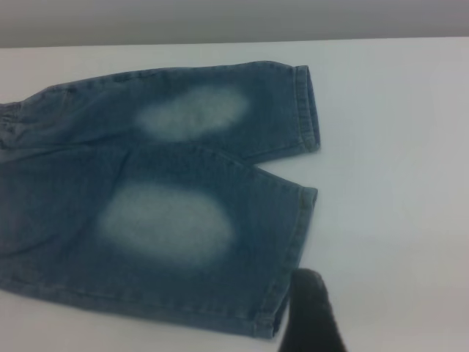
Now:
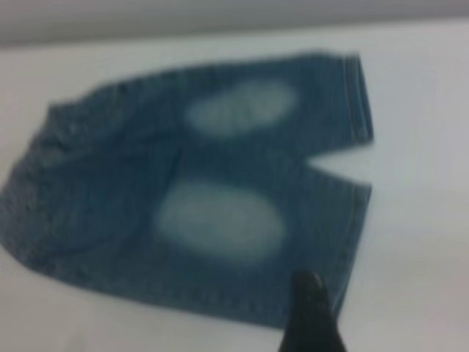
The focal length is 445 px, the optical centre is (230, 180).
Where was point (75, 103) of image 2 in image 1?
[22, 103]
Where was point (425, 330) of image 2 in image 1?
[366, 329]
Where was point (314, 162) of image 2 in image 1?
[263, 167]
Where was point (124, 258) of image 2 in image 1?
[66, 261]
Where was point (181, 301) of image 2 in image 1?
[123, 304]
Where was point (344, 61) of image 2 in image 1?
[294, 70]
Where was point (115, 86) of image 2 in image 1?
[65, 88]
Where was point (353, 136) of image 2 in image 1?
[301, 143]
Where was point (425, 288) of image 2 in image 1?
[366, 288]
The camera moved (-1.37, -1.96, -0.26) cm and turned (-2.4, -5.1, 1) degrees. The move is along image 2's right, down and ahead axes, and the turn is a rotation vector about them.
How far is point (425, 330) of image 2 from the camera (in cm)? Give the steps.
In image 1: (366, 329)
Lens distortion: small
Corrected for the turn = (366, 329) rotated by (2.4, 5.1, -1) degrees = (411, 310)
Disparity in y = 310 - 330 = -20 px
Pixels from centre = 310 - 180 = 130 px
Depth = (focal length · move down - pixels from centre · move ahead) / disparity = (445 · (-1.96) - 130 · (-0.26)) / (-20) = (-872.2 - (-33.8)) / (-20) = -838.4 / (-20) = 41.9 cm
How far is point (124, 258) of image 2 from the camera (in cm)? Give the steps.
In image 1: (66, 261)
Lens distortion: small
Corrected for the turn = (66, 261) rotated by (2.4, 5.1, -1) degrees = (112, 242)
Disparity in y = 242 - 258 = -16 px
Pixels from centre = 242 - 180 = 62 px
Depth = (focal length · move down - pixels from centre · move ahead) / disparity = (445 · (-1.96) - 62 · (-0.26)) / (-16) = (-872.2 - (-16.12)) / (-16) = -856.08 / (-16) = 53.5 cm
